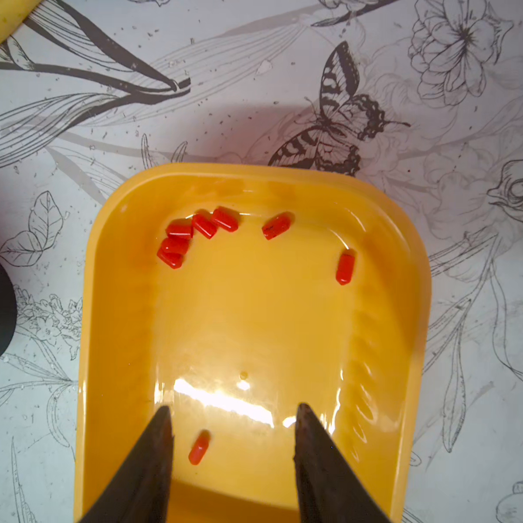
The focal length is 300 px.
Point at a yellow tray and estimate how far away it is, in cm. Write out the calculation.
Location: (93, 318)
Edges: (81, 337), (424, 355)
Apparent size = √((424 − 81)² + (355 − 337)²) = 343 px
Actual size ≈ 16.6 cm
Distance from the camera = focal length × actual size ÷ apparent size = 300 × 16.6 ÷ 343 = 14.5 cm
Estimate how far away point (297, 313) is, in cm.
20.1
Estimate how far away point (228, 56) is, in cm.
20.0
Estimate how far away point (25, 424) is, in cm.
24.3
